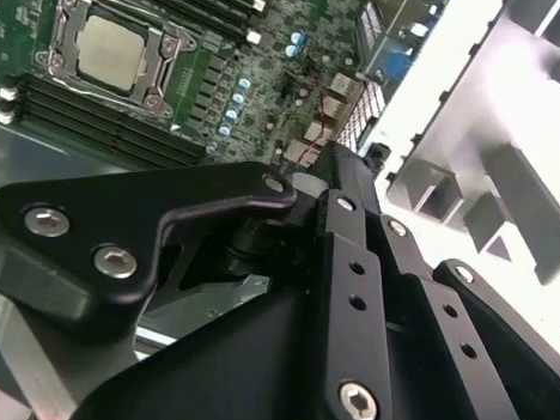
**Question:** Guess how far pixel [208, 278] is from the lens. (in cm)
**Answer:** Approximately 11.0 cm.

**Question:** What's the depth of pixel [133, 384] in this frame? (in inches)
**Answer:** Pixel [133, 384] sits about 2.5 in away.

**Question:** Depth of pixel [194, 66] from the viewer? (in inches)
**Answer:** The camera is 13.3 in from pixel [194, 66].

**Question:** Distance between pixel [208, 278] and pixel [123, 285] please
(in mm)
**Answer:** ~40 mm

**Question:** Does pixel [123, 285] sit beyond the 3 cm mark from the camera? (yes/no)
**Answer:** Yes.

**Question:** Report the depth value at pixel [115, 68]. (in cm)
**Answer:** About 33.6 cm.

